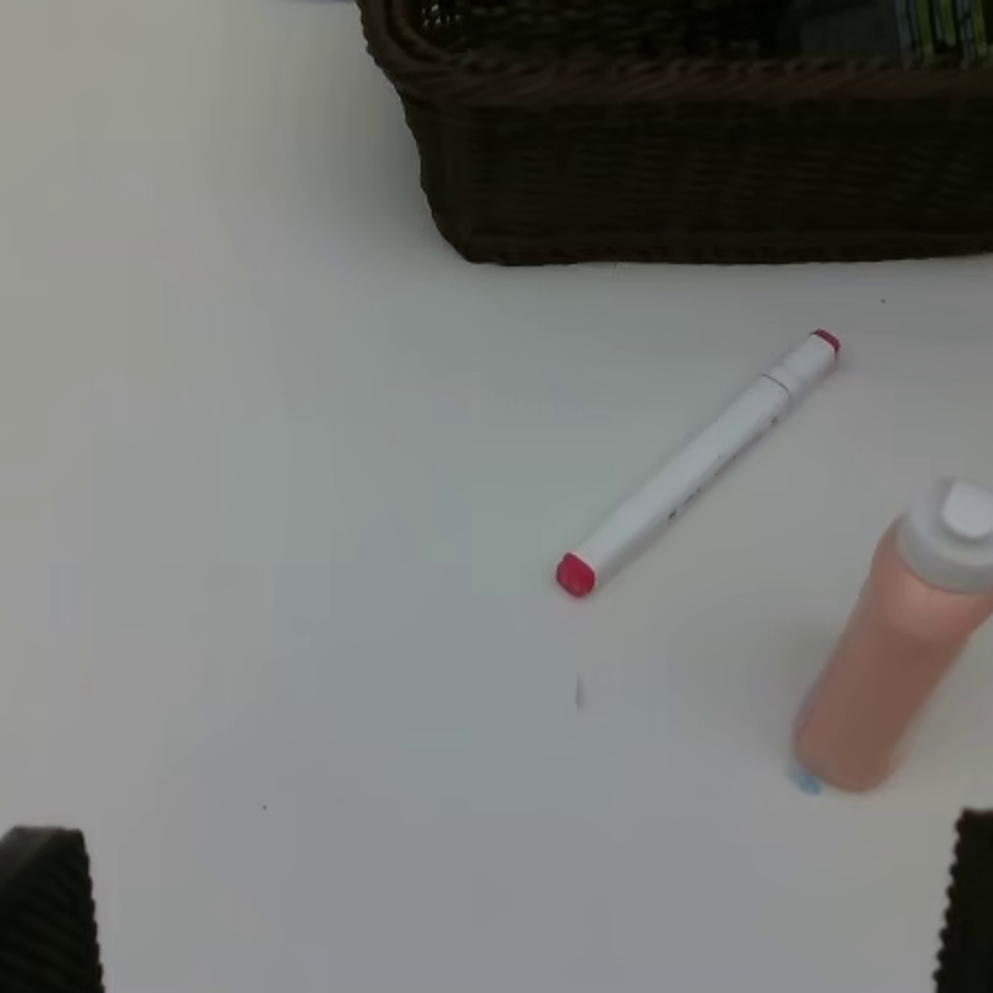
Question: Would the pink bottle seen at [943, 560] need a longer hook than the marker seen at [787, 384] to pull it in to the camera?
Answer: No

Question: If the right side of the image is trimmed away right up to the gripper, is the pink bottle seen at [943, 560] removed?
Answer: Yes

